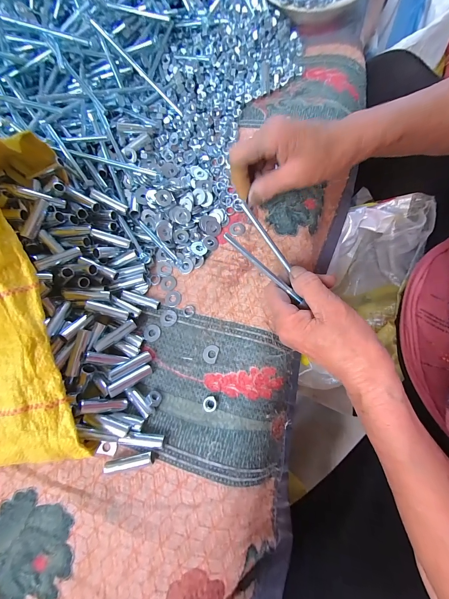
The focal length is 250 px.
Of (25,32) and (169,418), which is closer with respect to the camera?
(169,418)

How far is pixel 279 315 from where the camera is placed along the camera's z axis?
0.221 metres

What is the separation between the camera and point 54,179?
27.7 cm

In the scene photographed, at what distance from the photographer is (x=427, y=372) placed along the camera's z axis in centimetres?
26.8

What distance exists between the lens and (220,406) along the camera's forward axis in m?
0.236

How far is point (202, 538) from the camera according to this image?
0.201 metres

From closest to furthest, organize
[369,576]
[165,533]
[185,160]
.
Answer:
1. [165,533]
2. [369,576]
3. [185,160]

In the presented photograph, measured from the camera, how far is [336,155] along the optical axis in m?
0.228

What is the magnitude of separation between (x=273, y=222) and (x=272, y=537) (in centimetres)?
32.1

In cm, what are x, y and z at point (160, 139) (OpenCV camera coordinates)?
(-8.4, -20.8, 32.4)

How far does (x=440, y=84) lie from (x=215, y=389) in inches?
14.48

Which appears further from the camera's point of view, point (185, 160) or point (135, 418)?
point (185, 160)

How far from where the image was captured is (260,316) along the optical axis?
0.258 metres

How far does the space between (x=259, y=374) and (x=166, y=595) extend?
18.1 cm

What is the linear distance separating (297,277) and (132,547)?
0.863 feet

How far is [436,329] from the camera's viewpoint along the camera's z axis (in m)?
0.267

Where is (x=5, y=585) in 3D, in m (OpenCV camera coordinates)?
(-0.189, 0.247, 0.215)

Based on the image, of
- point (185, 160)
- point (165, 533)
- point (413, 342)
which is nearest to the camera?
point (165, 533)

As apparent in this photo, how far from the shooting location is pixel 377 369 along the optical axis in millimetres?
191

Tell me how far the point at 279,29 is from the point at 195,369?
487mm

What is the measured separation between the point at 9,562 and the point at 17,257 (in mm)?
262

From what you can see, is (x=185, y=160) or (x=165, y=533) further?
(x=185, y=160)

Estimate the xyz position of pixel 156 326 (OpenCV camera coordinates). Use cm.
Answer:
(-7.4, 3.0, 27.2)
